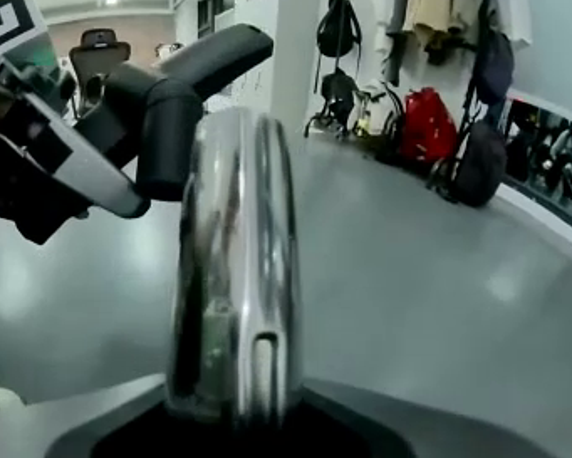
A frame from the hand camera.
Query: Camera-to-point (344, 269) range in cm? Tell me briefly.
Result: Point (344, 269) sits about 64.3 centimeters away.
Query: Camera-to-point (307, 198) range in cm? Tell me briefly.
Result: 98.9 centimeters.
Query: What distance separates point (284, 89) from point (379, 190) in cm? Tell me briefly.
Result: Just about 167.1 centimeters.
